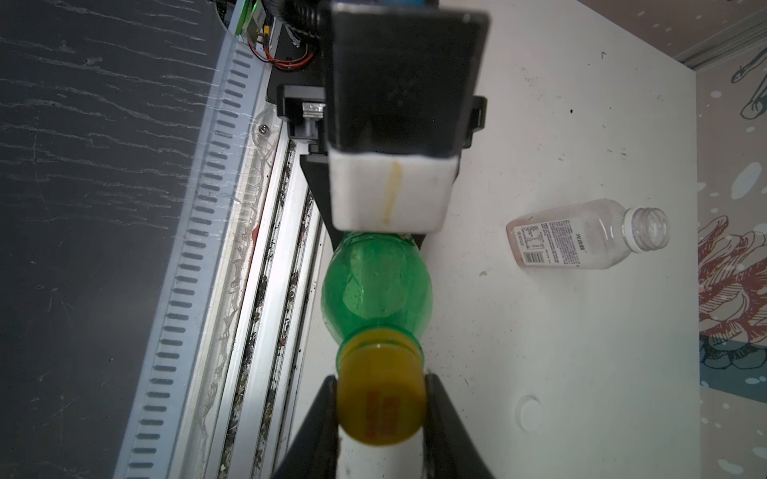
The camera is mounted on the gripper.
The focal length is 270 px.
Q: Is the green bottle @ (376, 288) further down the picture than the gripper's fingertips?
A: no
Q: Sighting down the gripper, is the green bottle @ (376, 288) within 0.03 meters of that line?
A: yes
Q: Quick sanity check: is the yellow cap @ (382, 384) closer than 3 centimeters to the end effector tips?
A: yes
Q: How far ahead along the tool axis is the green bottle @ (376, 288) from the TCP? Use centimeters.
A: 3.1
